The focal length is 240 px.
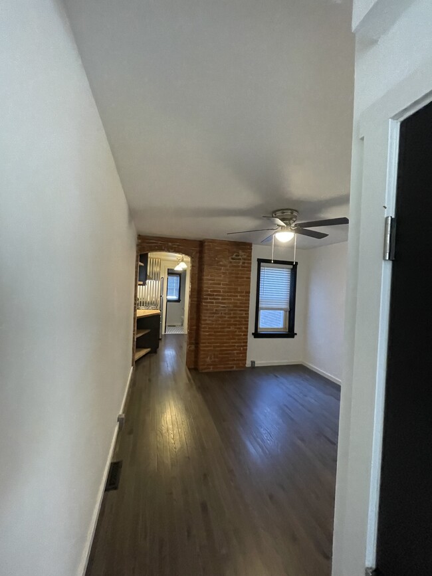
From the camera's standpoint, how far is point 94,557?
4.51 ft

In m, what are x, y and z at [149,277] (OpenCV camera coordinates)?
(-2.01, -0.32, 7.11)

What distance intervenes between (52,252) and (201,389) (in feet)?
11.4

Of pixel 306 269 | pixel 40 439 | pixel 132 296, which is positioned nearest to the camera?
pixel 40 439

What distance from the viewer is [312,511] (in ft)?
5.66

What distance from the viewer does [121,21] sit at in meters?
0.82

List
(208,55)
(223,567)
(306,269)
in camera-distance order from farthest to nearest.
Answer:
(306,269)
(223,567)
(208,55)

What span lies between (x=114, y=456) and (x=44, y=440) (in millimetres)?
1808

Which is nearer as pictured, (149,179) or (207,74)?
(207,74)

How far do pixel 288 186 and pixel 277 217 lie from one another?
63cm

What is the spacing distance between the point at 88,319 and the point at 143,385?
2.94 meters

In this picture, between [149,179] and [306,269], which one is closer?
[149,179]

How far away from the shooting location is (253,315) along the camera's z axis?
5113 mm

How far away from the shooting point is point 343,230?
3.67 meters

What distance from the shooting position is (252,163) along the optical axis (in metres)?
1.75

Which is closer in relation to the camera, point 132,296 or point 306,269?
point 132,296

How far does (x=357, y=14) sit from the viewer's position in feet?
1.97

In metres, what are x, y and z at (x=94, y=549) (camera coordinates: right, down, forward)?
(-0.73, 1.57, 1.41)

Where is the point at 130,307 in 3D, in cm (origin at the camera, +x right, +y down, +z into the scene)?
(-139, 32, 385)

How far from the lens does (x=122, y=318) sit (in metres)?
2.82

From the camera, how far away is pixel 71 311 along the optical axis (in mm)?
1012

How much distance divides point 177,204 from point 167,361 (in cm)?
362

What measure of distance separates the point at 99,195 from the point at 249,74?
994 mm
